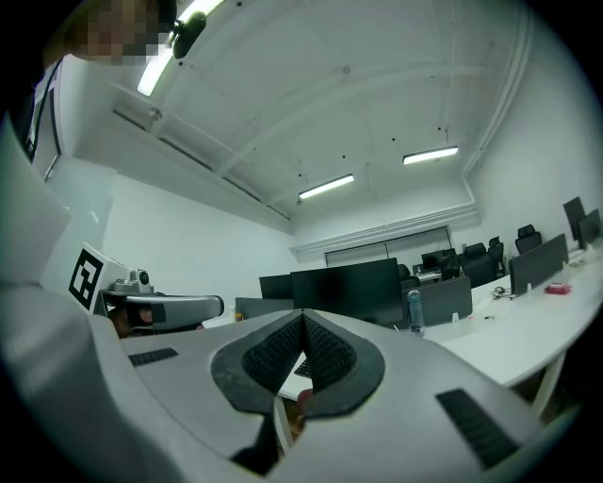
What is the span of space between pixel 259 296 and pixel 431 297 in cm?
285.0

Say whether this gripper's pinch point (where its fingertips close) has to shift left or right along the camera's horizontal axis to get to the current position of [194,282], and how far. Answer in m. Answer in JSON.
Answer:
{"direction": "left", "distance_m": 1.615}

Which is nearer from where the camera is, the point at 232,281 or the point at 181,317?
the point at 181,317

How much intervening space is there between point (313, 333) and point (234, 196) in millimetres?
3484

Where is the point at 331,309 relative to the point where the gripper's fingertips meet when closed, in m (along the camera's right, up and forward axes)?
(0.166, -0.337, 0.639)

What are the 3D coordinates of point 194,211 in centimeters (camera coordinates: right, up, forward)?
(-186.5, 49.5, 208.0)

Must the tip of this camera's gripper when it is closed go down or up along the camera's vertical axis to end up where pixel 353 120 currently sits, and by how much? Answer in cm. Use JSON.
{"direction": "up", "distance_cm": 211.2}

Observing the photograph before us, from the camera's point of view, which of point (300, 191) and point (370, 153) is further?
point (300, 191)

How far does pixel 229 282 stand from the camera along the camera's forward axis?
231.7 cm

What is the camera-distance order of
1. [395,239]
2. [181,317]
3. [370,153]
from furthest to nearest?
[395,239]
[370,153]
[181,317]

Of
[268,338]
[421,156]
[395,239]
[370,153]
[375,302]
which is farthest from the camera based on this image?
[395,239]

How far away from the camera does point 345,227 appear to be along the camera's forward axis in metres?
3.822

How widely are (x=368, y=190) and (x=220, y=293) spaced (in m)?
4.182

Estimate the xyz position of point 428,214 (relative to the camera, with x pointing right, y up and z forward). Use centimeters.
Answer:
(286.8, 59.3, 260.8)

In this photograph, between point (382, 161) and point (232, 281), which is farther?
point (382, 161)

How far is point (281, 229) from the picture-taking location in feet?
13.914

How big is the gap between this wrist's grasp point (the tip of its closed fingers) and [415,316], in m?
0.841

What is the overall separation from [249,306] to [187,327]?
1.457m

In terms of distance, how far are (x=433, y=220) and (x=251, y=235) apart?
4359mm

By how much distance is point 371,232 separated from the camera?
3.381 metres

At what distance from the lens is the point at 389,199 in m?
3.264

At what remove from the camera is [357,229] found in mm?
3621

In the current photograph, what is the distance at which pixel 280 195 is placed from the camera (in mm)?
3628

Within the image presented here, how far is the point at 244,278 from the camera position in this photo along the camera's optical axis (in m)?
2.624

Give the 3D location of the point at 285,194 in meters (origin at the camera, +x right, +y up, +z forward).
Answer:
(-0.464, 1.186, 3.573)

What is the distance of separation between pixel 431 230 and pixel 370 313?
390.2 cm

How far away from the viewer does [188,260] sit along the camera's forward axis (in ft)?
5.917
